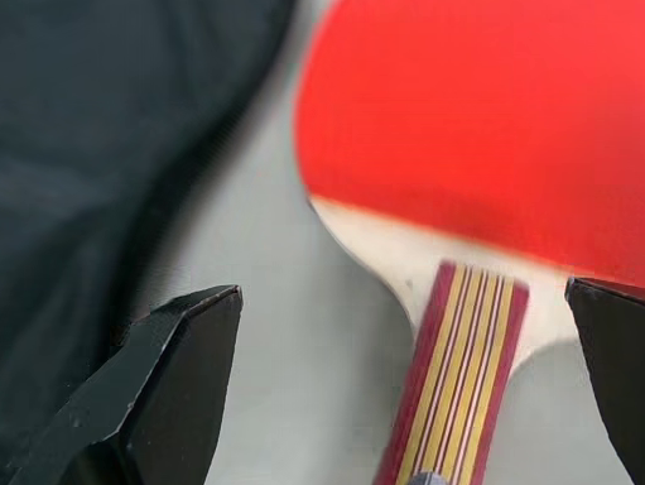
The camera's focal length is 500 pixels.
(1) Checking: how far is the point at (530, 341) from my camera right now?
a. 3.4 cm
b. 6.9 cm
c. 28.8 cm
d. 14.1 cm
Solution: d.
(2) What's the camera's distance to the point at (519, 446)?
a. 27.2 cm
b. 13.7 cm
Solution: b.
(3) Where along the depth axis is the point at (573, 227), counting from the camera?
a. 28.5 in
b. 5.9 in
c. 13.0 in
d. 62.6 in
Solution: b.
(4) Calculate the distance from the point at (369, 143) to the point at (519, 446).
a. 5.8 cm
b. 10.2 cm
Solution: b.
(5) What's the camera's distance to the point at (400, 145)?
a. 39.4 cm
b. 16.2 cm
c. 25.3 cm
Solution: b.
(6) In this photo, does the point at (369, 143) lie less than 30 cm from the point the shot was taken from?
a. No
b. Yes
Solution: b.
